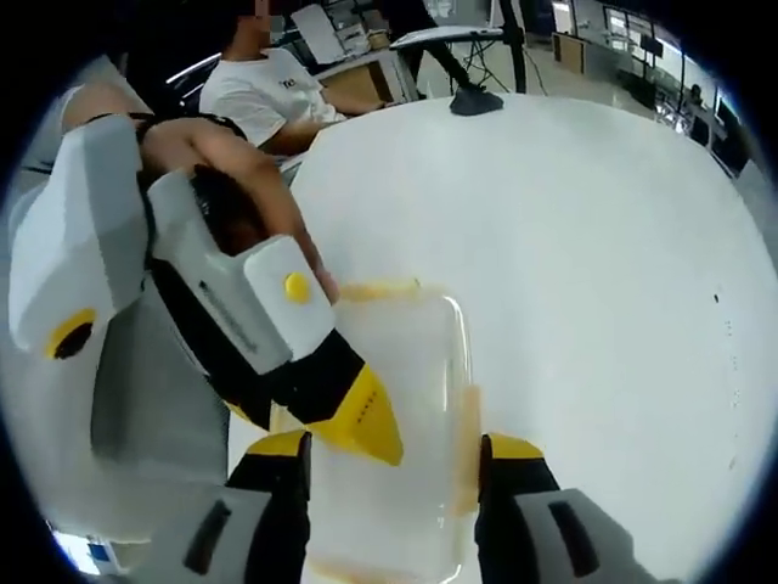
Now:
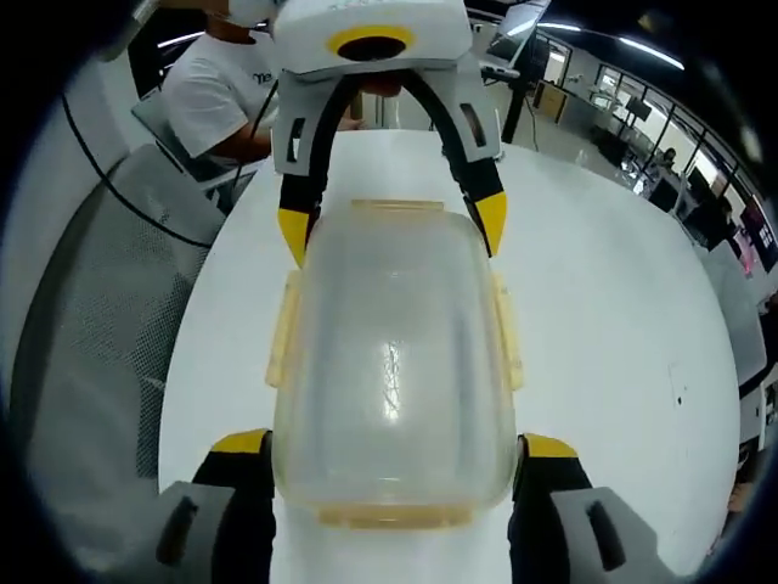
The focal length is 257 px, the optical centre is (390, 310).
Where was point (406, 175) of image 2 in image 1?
[422, 133]
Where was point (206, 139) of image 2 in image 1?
[253, 140]
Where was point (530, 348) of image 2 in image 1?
[531, 230]
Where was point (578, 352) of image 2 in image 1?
[581, 233]
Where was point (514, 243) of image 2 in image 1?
[514, 162]
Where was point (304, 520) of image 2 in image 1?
hidden
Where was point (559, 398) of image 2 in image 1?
[566, 268]
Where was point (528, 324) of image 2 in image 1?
[528, 214]
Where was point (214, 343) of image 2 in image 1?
hidden
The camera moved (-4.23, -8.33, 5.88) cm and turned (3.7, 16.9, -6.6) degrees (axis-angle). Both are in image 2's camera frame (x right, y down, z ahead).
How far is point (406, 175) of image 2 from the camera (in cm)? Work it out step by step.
Match in image 1: (422, 133)
Lens distortion: too large to triangulate
Depth by eye ≈ 30.4 cm
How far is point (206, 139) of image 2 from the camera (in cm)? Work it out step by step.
Match in image 1: (253, 140)
Lens distortion: too large to triangulate
Depth by eye ≈ 37.2 cm
